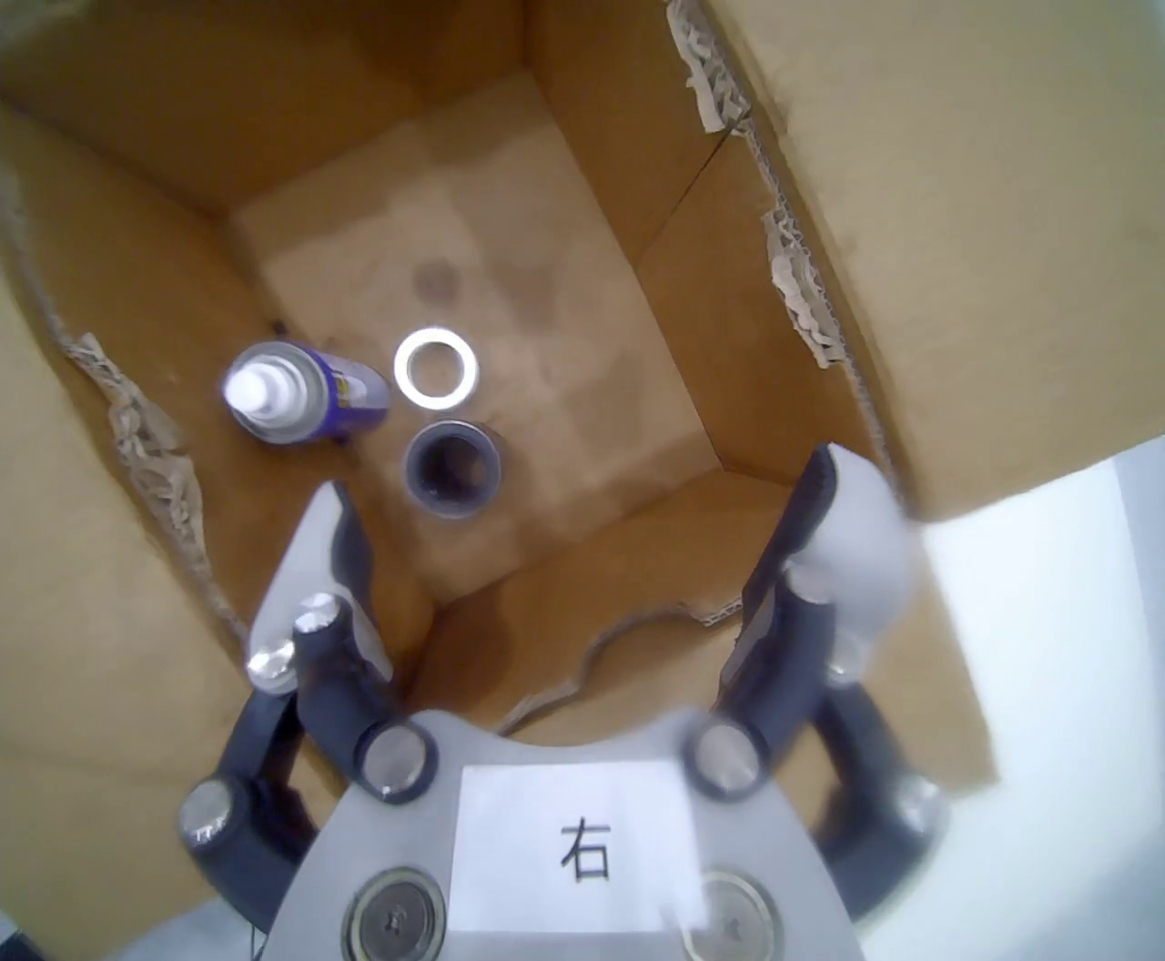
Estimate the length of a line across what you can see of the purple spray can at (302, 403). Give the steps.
Real size ≈ 4.4 cm
Edge pixels: (291, 445), (318, 352)
Apparent size = √((318 - 291)² + (445 - 352)²) = 97 px
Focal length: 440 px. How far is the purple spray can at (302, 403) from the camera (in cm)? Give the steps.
Distance = focal length × real size / apparent size = 440 × 4.4 / 97 = 20.0 cm
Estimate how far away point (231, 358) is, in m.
0.213
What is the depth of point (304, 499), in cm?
21.5
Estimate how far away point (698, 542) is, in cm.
20.8
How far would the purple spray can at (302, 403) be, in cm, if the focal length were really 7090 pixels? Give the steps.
Distance = focal length × real size / apparent size = 7090 × 4.4 / 97 = 321.6 cm
